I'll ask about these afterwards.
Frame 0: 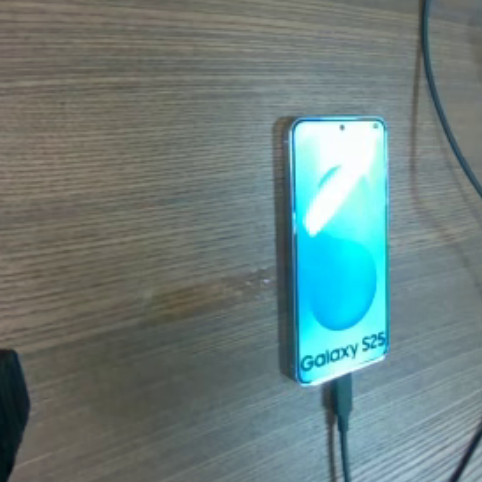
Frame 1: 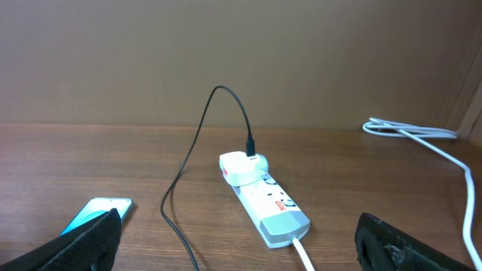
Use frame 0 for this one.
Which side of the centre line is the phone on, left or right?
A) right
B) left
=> A) right
